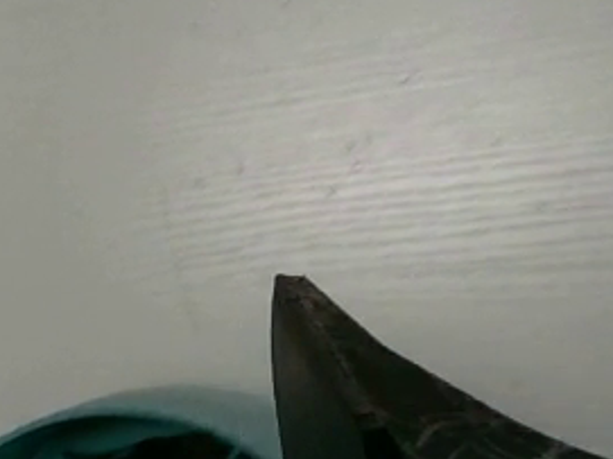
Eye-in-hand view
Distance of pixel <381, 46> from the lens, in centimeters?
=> 34.1 centimeters
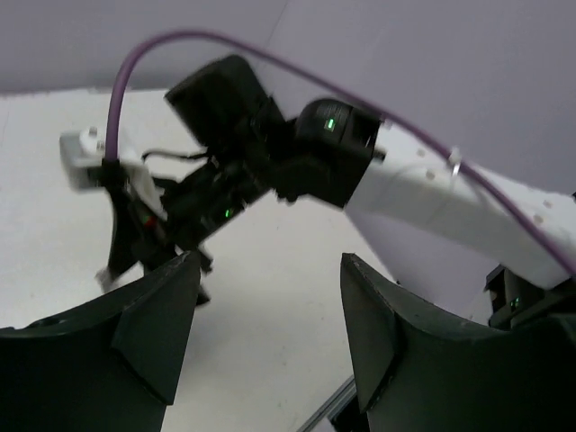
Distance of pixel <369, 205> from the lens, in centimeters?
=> 28.3 centimeters
